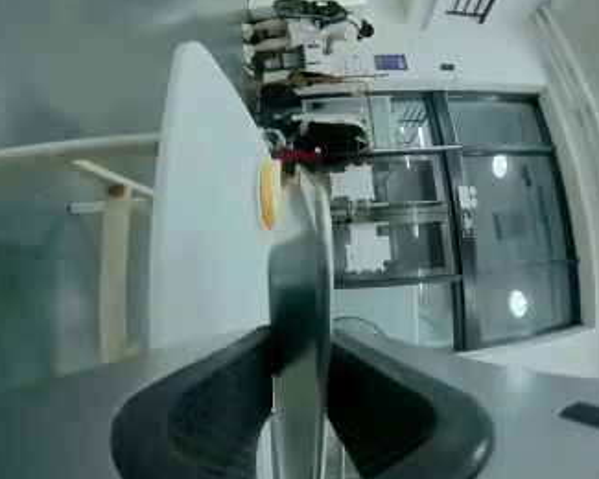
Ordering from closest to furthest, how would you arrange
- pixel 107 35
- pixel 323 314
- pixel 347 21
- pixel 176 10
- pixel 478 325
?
1. pixel 323 314
2. pixel 107 35
3. pixel 176 10
4. pixel 347 21
5. pixel 478 325

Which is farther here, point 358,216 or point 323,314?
point 358,216

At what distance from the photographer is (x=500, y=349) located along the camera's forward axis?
2.822 m

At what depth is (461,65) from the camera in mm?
2956

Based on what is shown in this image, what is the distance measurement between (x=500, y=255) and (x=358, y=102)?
2.672 m

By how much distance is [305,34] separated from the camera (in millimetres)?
2584

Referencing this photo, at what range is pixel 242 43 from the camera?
263.5cm

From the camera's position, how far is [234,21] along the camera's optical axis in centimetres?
238.8

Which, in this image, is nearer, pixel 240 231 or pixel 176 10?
pixel 240 231

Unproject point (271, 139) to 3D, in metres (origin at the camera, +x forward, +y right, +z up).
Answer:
(2.894, -0.302, 1.099)

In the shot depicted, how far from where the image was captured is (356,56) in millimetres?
3072

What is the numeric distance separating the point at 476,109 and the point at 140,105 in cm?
404.0

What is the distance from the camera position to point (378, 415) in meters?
0.081

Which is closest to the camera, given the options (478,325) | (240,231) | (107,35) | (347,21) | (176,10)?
(240,231)

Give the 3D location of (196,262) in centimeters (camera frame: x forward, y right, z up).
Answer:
(25.3, -9.7, -2.3)

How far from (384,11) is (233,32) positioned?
7.599 feet

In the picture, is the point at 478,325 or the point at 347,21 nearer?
the point at 347,21

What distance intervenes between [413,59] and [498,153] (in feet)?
5.610

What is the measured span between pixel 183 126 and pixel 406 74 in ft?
12.242

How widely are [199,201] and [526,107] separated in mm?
4860

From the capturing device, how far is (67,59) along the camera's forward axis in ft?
2.153

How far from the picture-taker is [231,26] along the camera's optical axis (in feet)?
7.516

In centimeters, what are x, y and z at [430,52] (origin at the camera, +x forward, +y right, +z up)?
(300.2, 178.5, 244.3)
